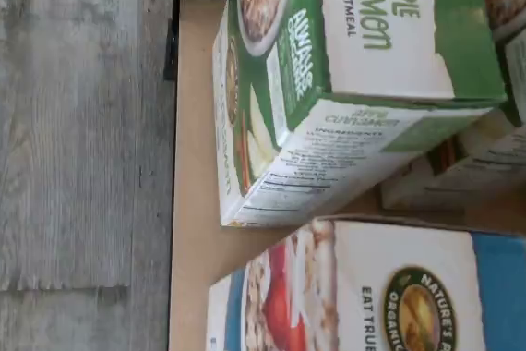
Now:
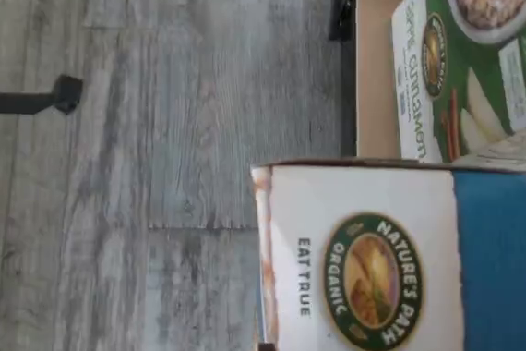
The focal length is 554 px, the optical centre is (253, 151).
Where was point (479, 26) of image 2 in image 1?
[254, 38]
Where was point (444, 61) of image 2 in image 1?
[237, 84]
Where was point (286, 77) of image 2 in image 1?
[115, 118]
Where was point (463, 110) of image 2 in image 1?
[249, 132]
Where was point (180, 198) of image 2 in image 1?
out of view
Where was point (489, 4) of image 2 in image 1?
[260, 12]
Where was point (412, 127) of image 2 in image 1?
[223, 161]
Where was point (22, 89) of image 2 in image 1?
out of view
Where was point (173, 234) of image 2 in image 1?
out of view
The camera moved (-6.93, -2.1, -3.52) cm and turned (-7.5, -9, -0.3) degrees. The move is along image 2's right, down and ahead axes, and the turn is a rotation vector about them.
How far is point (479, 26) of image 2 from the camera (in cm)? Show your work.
Match in image 1: (254, 38)
Lens distortion: small
With the camera's turn undone = (254, 38) rotated by (7.5, 9, 0.3) degrees = (344, -42)
Parallax in x = 344 - 479 = -135 px
Pixels from centre = 344 - 253 = 91 px
Depth = (focal length * move right - pixels from centre * move ahead) / parallax = (554 * (-6.93) - 91 * (-3.52)) / (-135) = (-3839.22 - (-320.32)) / (-135) = -3518.9 / (-135) = 26.1 cm
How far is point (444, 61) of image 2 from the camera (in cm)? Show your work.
Match in image 1: (237, 84)
Lens distortion: small
With the camera's turn undone = (237, 84) rotated by (7.5, 9, 0.3) degrees = (326, 8)
Parallax in x = 326 - 444 = -118 px
Pixels from centre = 326 - 253 = 73 px
Depth = (focal length * move right - pixels from centre * move ahead) / parallax = (554 * (-6.93) - 73 * (-3.52)) / (-118) = (-3839.22 - (-256.96)) / (-118) = -3582.26 / (-118) = 30.4 cm
